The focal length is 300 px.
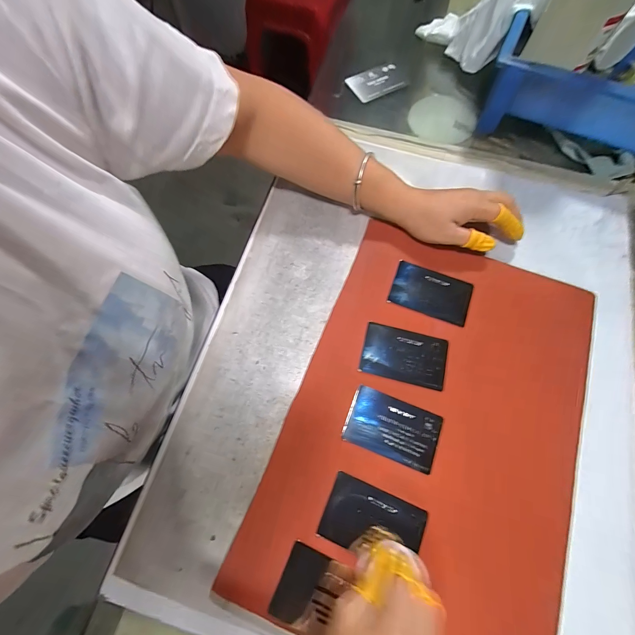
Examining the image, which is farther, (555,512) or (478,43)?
(478,43)

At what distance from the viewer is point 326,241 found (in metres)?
0.348

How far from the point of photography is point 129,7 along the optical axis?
0.161 metres

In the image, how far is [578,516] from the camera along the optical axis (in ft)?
0.960

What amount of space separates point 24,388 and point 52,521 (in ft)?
0.259

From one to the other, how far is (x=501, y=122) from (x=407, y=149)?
0.121m

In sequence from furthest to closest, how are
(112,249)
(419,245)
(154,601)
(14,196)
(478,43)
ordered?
(478,43) > (419,245) > (154,601) > (112,249) > (14,196)

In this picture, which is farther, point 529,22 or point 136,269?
point 529,22

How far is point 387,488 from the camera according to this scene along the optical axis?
25.9 cm

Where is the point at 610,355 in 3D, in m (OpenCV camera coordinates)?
(0.303, 0.039, 0.307)

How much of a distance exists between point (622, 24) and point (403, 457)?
0.553m

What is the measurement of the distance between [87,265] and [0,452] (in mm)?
99

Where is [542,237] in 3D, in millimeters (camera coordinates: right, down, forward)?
(264, -94, 348)

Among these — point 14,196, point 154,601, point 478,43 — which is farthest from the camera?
point 478,43

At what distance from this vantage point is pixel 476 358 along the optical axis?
29.5 cm

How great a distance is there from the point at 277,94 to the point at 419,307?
0.854 ft

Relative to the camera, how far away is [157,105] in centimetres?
18.7

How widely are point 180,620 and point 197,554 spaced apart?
0.144 ft

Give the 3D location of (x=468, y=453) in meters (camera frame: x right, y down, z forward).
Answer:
(0.140, 0.127, 0.277)

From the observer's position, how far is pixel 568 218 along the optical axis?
0.357m

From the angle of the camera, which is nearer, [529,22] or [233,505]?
[233,505]

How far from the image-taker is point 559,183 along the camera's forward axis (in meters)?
0.379

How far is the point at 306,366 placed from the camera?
0.991ft
